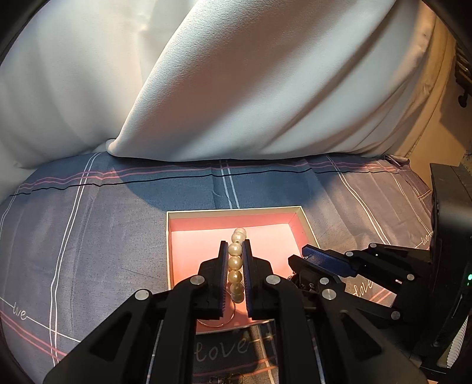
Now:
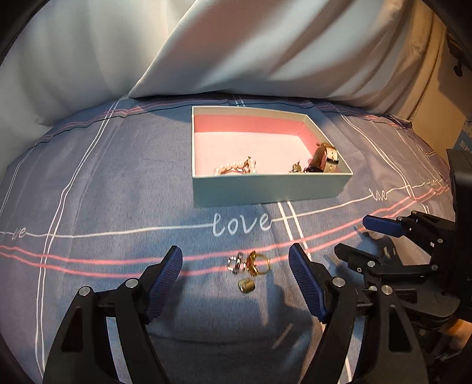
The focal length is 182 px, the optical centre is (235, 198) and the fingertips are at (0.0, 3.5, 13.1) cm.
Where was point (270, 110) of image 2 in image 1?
[259, 209]
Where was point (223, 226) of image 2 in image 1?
[205, 354]
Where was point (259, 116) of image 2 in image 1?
[245, 214]
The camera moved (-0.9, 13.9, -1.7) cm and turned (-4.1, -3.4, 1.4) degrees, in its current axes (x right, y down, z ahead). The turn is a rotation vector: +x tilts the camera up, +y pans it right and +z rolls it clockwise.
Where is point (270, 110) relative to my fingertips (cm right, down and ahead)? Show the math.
Match in image 1: (259, 209)
Lens distortion: too large to triangulate
Depth by eye ≈ 26.7 cm
Right of the camera ≈ 5.8 cm
Down from the camera ≈ -14.3 cm
Offset = (right, down, depth) - fingertips = (5.8, -14.3, 26.7) - (0.0, 3.5, 13.1) = (5.8, -17.8, 13.6) cm
If I closed now, would that point be between the fingertips? no
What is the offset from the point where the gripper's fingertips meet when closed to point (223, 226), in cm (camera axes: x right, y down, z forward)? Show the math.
Match in image 1: (205, 354)
Lens distortion: too large to triangulate
Depth by eye ≈ 17.9 cm
Right of the camera = (x - centre x) * depth / focal length = (223 - 235) * 17.9 / 182 = -1.2 cm
Down from the camera = (y - centre y) * depth / focal length = (226 - 198) * 17.9 / 182 = 2.8 cm
Offset = (right, down, depth) - fingertips = (-1.2, 2.8, 17.9) - (0.0, 3.5, 13.1) = (-1.2, -0.7, 4.8) cm
If I closed now, would that point be between the fingertips? no
